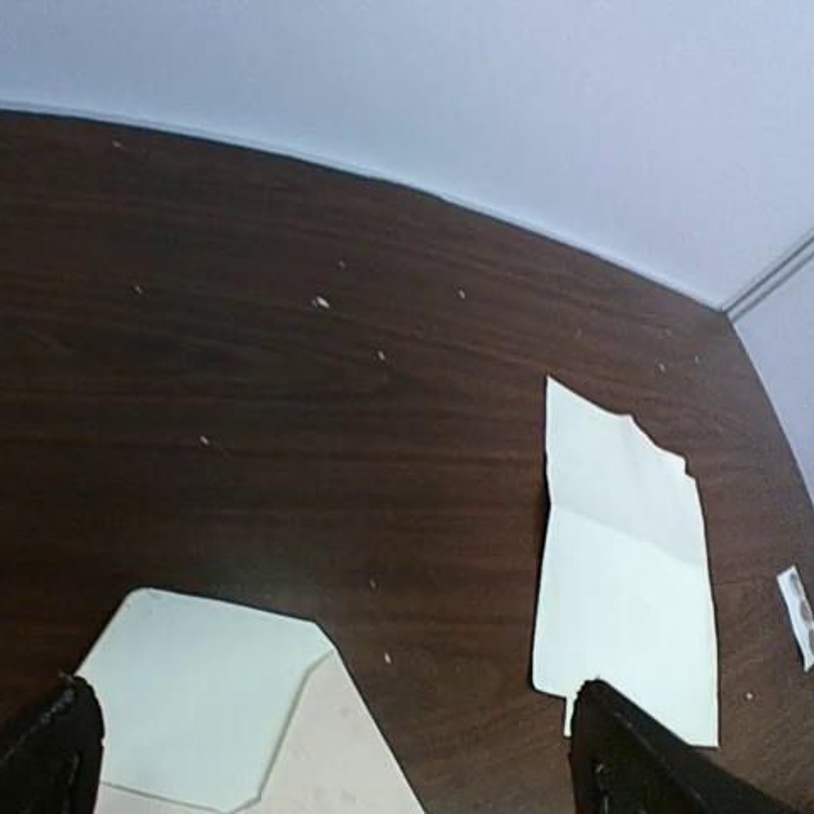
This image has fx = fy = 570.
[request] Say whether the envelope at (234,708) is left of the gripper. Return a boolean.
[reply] true
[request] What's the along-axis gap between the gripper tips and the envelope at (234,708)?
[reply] 10.0 centimeters
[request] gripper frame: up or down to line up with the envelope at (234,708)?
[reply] down
